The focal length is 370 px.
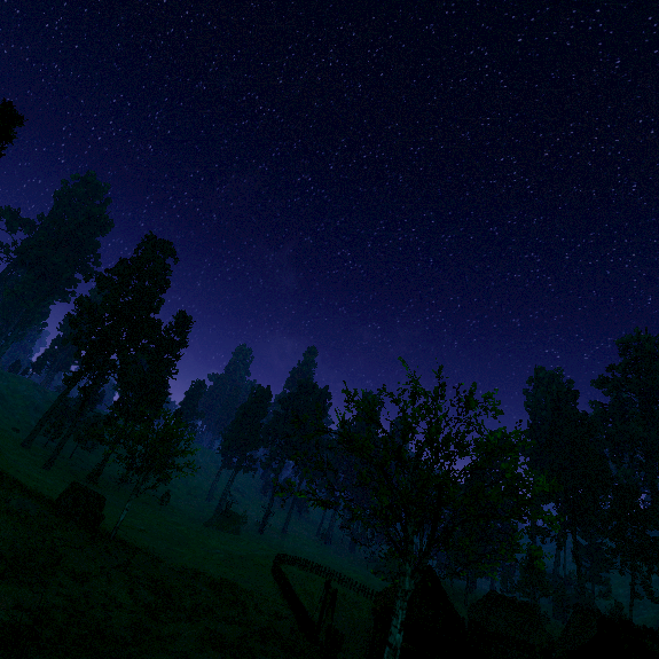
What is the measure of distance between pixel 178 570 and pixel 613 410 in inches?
3492

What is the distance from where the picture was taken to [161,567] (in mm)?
28015

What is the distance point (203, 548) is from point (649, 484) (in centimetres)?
8953

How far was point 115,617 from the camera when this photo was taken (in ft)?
59.3

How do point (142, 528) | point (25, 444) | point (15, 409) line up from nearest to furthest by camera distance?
point (142, 528)
point (25, 444)
point (15, 409)

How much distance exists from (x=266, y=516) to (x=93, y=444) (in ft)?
133

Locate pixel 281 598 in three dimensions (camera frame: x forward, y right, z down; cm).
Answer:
(3436, -458, 2520)

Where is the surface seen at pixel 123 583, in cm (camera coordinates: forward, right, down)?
(2203, -1258, 1546)

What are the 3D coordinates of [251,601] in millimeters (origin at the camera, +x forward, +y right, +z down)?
(29539, -6350, 21902)

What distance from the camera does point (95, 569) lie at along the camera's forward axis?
2213cm

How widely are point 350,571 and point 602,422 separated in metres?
60.9

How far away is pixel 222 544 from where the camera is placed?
170 ft

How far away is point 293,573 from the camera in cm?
4333

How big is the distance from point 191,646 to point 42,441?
71561 mm

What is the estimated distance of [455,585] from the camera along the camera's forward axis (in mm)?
77369

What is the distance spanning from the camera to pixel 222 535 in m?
61.8

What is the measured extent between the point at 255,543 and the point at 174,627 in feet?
164

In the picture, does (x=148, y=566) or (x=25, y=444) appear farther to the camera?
(x=25, y=444)

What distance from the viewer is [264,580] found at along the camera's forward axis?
37487 millimetres

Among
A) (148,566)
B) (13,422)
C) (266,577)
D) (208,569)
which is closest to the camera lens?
(148,566)

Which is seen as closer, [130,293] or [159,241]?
[130,293]

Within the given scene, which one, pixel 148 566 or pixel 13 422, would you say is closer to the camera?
pixel 148 566

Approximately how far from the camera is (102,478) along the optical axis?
64440mm
